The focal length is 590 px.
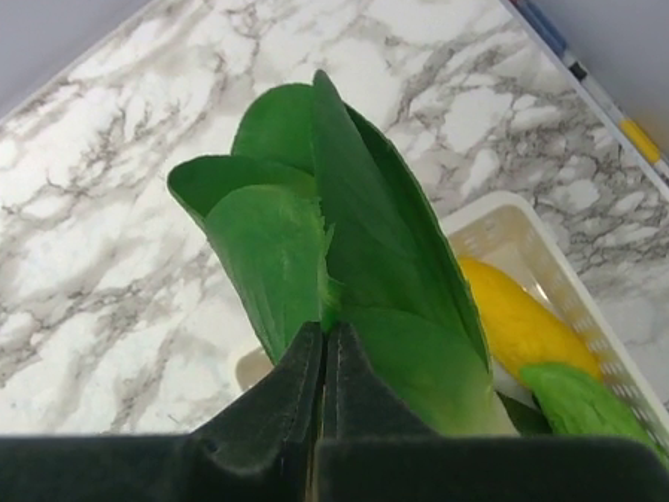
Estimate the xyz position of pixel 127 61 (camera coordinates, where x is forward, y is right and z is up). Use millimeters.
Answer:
(545, -191, 174)

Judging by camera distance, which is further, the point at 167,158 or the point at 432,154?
the point at 167,158

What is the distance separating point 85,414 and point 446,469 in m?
0.515

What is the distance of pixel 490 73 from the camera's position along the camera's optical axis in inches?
17.39

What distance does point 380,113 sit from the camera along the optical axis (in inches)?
18.14

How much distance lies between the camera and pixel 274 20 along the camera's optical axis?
0.507 metres

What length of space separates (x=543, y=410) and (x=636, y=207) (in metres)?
0.159

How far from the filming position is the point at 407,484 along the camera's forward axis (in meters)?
0.032

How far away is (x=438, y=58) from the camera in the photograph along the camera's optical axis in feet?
1.497

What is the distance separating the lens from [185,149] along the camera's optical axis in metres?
0.508

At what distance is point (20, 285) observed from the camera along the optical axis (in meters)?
0.531

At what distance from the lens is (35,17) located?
0.517 metres

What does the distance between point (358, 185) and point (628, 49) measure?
1.009 feet

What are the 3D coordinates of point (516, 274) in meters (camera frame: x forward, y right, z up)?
(0.403, 0.127, -0.017)

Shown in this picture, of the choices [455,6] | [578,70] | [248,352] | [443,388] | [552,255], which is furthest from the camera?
[455,6]

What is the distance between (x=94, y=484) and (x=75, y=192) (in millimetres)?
550

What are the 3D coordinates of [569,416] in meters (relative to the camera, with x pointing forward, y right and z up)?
(0.318, 0.131, -0.092)

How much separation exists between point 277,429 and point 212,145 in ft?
1.461

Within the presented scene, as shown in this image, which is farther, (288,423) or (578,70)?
(578,70)

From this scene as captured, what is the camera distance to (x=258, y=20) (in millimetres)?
513

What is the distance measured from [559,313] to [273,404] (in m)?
0.336

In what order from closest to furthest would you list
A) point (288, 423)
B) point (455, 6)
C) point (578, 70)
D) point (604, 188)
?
1. point (288, 423)
2. point (604, 188)
3. point (578, 70)
4. point (455, 6)

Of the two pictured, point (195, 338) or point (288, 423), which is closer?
point (288, 423)
